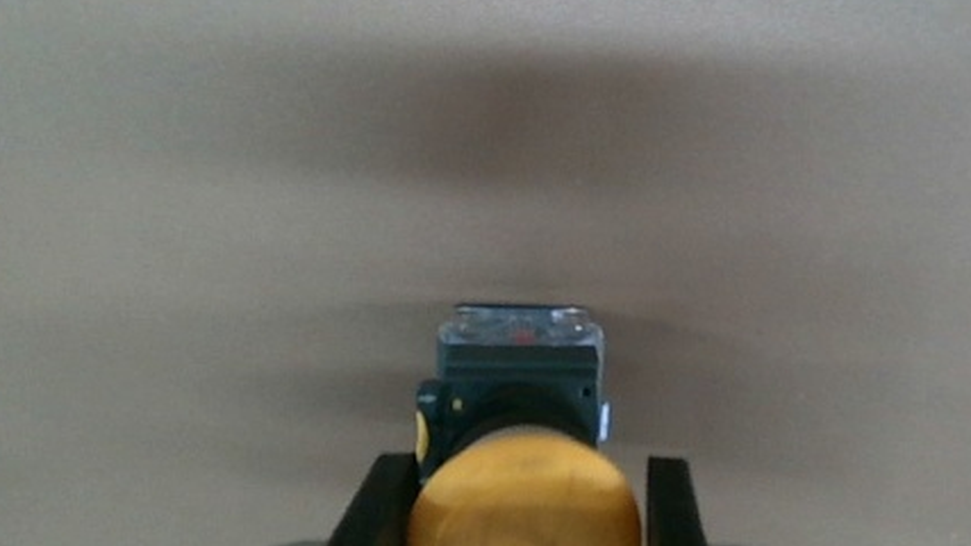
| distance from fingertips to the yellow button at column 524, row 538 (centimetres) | 3.3 |
